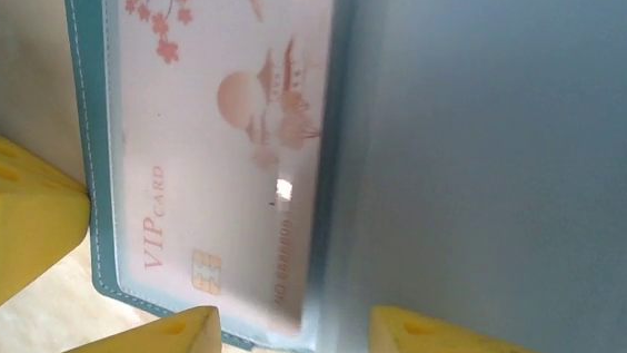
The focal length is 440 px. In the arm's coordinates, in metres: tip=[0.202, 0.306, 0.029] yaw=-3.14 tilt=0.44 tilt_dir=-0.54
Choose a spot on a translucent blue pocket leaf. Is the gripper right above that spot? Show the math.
Translucent blue pocket leaf: at (491, 146)
Where the gripper would land: (315, 296)
Gap right in the picture ≈ 0.035 m
Gap up in the picture ≈ 0.039 m
Picture right, in the arm's axes = (cos(yaw), sin(yaw)) = (cos(-3.14), sin(-3.14)) = (-1.000, -0.002)
Picture up, in the arm's axes = (-sin(yaw), cos(yaw)) = (0.002, -1.000)
Move = gap right × picture right + gap up × picture up = 0.035 × (-1.000, -0.002) + 0.039 × (0.002, -1.000) = (-0.035, -0.039) m
Goal = tip + move = (0.202, 0.306) + (-0.035, -0.039) = (0.167, 0.267) m
Length of the move = √((-0.035)² + (-0.039)²) = 0.052 m
Lined up (within 0.02 m)? 0.052 ≥ 0.02, so no
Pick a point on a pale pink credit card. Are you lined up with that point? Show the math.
Pale pink credit card: at (227, 113)
Where the gripper would land: (315, 296)
Gap right in the picture ≈ -0.022 m
Gap up in the picture ≈ 0.043 m
Picture right, in the arm's axes = (cos(yaw), sin(yaw)) = (cos(-3.14), sin(-3.14)) = (-1.000, -0.002)
Picture up, in the arm's axes = (-sin(yaw), cos(yaw)) = (0.002, -1.000)
Move = gap right × picture right + gap up × picture up = -0.022 × (-1.000, -0.002) + 0.043 × (0.002, -1.000) = (0.022, -0.043) m
Goal = tip + move = (0.202, 0.306) + (0.022, -0.043) = (0.224, 0.263) m
Length of the move = √(0.022² + (-0.043)²) = 0.048 m
Lined up (within 0.02 m)? 0.048 ≥ 0.02, so no
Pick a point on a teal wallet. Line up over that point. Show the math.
Teal wallet: at (95, 113)
Where the gripper would land: (315, 296)
Gap right in the picture ≈ -0.065 m
Gap up in the picture ≈ 0.041 m
Picture right, in the arm's axes = (cos(yaw), sin(yaw)) = (cos(-3.14), sin(-3.14)) = (-1.000, -0.002)
Picture up, in the arm's axes = (-sin(yaw), cos(yaw)) = (0.002, -1.000)
Move = gap right × picture right + gap up × picture up = -0.065 × (-1.000, -0.002) + 0.041 × (0.002, -1.000) = (0.065, -0.041) m
Goal = tip + move = (0.202, 0.306) + (0.065, -0.041) = (0.267, 0.265) m
Length of the move = √(0.065² + (-0.041)²) = 0.077 m
Lined up before moving (within 0.02 m)? 0.077 ≥ 0.02, so no
